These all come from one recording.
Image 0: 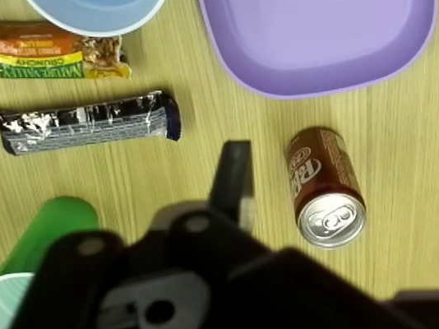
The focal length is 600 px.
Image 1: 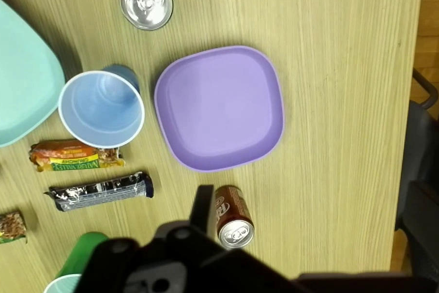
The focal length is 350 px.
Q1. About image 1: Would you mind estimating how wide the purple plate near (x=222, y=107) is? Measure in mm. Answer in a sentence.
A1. Width-wise, the purple plate near (x=222, y=107) comes in at 188 mm.

